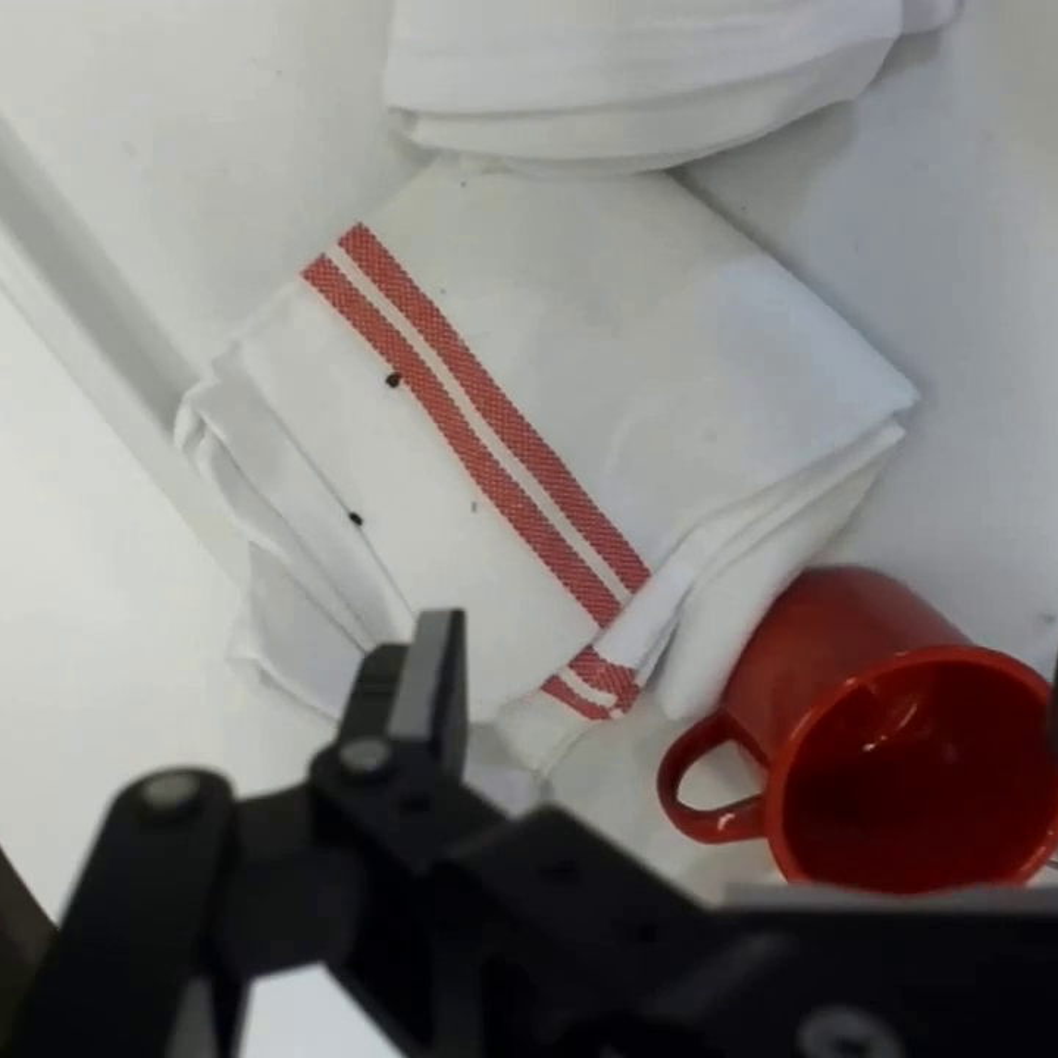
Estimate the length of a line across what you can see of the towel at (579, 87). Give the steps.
Physical size: about 13.4 cm
Edge pixels: (384, 87), (866, 87)
Size in the image = 866 - 384 = 482 px
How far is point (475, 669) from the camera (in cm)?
36.2
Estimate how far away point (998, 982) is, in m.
0.09
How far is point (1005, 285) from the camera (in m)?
0.34
